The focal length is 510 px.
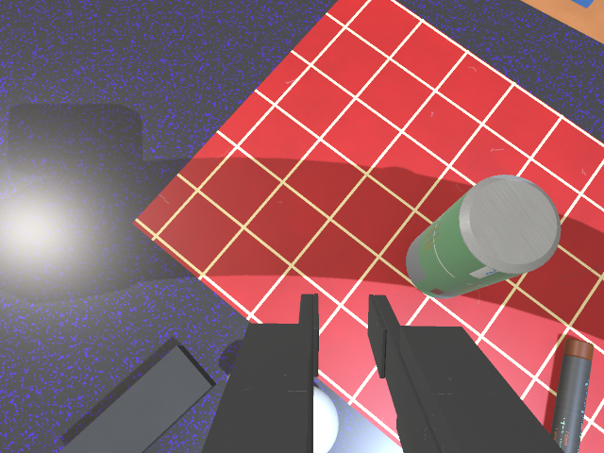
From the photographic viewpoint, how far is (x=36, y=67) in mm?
423

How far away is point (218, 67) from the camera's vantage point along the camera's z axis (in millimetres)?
427

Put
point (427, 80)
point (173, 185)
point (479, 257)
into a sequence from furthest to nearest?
point (427, 80) → point (173, 185) → point (479, 257)

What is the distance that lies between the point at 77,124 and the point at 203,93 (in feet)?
0.341

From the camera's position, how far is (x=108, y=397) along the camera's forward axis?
0.362m

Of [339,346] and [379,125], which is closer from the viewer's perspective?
[339,346]

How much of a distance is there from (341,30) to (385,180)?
14.0cm

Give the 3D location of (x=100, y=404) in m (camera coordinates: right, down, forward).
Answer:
(-0.143, 0.126, 0.361)

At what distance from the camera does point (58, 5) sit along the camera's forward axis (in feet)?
1.436

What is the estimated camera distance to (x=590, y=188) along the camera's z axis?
0.407m

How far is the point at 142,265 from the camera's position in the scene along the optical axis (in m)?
0.385

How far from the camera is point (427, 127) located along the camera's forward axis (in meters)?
0.417

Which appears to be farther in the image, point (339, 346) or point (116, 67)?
point (116, 67)

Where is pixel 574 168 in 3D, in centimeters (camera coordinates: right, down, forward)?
(22.0, -4.7, 41.1)

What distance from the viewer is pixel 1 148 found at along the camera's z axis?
0.405m

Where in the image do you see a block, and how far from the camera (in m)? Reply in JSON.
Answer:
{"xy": [146, 407], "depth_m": 0.339}

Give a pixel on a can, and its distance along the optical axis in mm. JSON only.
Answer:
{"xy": [485, 238], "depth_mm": 257}

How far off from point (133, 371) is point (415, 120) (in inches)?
11.54

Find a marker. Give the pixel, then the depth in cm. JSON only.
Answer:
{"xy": [572, 394], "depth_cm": 35.2}

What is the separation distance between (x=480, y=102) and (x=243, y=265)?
238 mm
